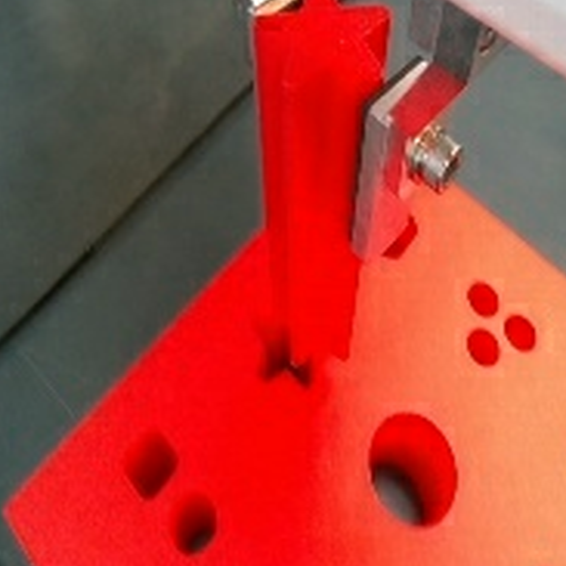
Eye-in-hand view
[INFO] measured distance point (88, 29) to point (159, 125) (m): 0.06
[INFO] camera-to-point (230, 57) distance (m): 0.34
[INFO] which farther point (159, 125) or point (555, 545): point (159, 125)
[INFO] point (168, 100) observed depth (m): 0.32
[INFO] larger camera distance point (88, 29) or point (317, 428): point (88, 29)
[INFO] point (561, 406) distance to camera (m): 0.21
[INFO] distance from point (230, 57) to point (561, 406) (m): 0.26
